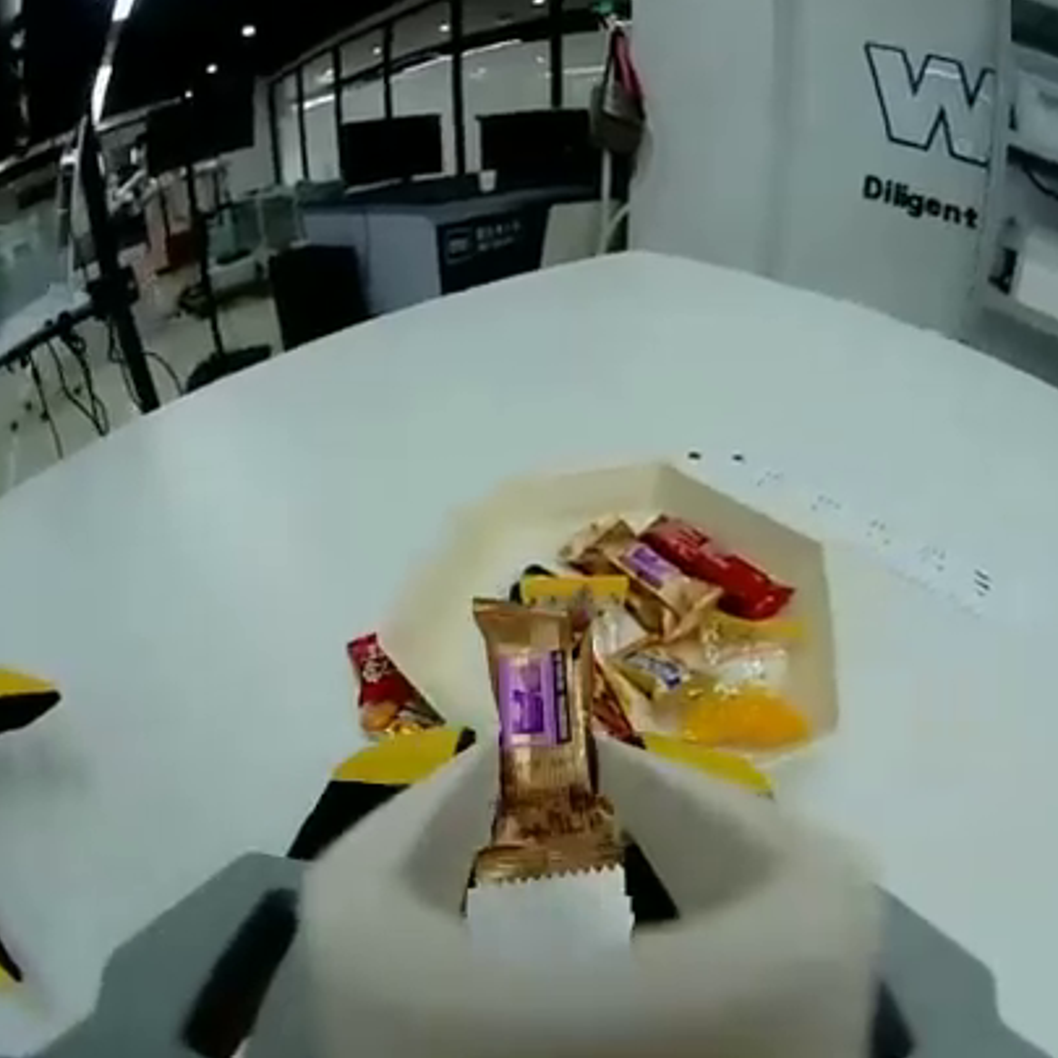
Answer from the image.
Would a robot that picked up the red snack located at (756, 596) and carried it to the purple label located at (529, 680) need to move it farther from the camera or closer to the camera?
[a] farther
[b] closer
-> b
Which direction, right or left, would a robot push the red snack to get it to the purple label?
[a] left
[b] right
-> a
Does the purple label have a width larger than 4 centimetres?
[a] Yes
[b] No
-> b
